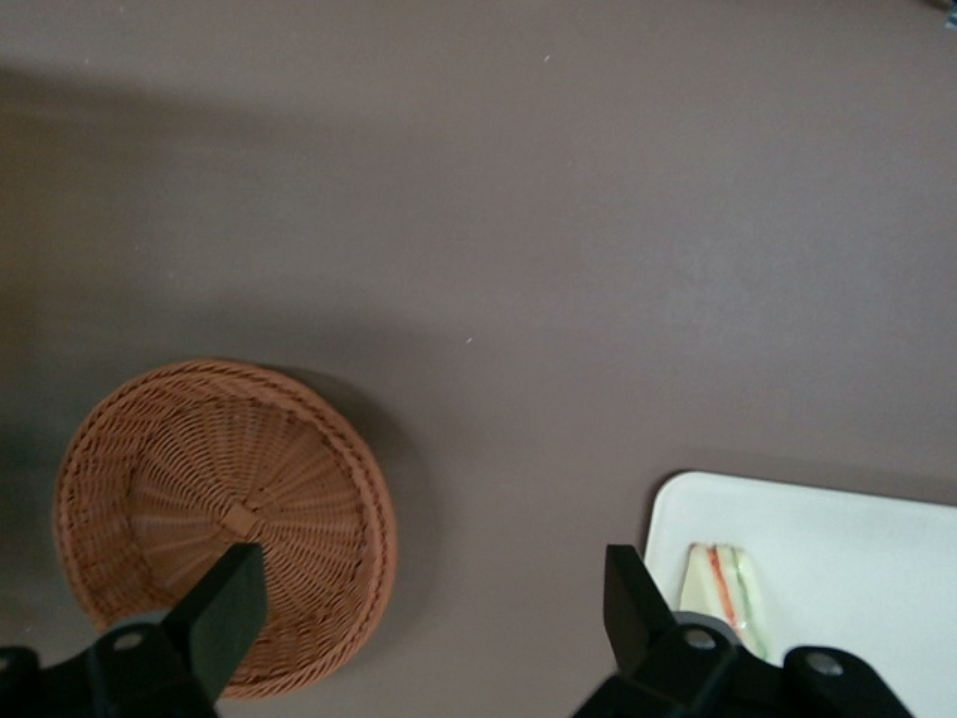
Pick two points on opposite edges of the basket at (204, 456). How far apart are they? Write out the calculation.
Actual span ~ 28.7 cm
Edges: (74, 440), (385, 603)
Span in pixels = sqrt((385 - 74)**2 + (603 - 440)**2) = 351 px
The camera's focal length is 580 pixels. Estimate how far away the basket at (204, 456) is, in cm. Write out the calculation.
Depth = focal length * actual span / span in pixels = 580 * 28.7 / 351 = 47.4 cm
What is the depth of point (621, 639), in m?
0.129
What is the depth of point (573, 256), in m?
0.478
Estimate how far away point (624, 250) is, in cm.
47.5
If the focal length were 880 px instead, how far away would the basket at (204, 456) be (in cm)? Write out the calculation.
Depth = focal length * actual span / span in pixels = 880 * 28.7 / 351 = 72.0 cm
